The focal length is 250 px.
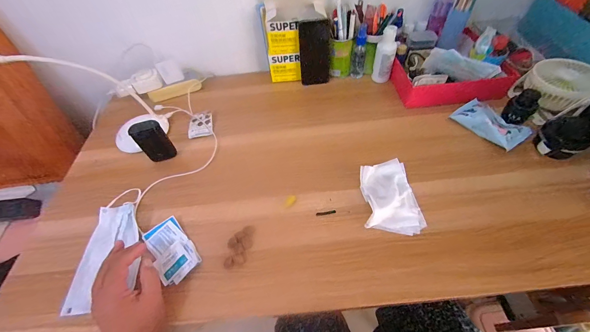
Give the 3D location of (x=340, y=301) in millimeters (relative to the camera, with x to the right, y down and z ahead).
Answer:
(65, 192, 355)

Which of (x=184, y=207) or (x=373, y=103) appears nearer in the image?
(x=184, y=207)

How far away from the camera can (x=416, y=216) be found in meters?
0.408

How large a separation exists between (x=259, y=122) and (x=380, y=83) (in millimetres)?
317

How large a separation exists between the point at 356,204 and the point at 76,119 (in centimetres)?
81.7

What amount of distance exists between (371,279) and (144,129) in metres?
0.468

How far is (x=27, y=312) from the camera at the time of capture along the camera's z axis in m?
0.370

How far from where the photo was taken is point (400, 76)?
23.13 inches

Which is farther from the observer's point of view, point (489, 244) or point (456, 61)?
point (456, 61)

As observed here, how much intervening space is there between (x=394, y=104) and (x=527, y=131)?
24.8cm

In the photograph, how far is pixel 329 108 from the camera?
0.606m

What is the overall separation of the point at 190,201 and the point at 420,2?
671mm

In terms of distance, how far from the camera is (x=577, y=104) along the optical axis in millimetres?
452

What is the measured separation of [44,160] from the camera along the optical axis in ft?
2.389

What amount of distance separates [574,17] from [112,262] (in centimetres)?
96.0

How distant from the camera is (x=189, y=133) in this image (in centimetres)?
56.6

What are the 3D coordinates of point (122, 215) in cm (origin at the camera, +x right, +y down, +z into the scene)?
(-30.8, 8.8, 44.7)

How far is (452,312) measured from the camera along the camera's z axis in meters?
0.519

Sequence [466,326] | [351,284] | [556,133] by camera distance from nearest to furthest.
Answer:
[351,284], [556,133], [466,326]

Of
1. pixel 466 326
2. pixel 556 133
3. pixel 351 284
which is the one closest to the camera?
pixel 351 284

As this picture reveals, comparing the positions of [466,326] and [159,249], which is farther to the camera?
[466,326]

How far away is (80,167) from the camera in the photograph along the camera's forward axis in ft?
1.734

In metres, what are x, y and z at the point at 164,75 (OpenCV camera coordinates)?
(-0.323, -0.223, 0.617)
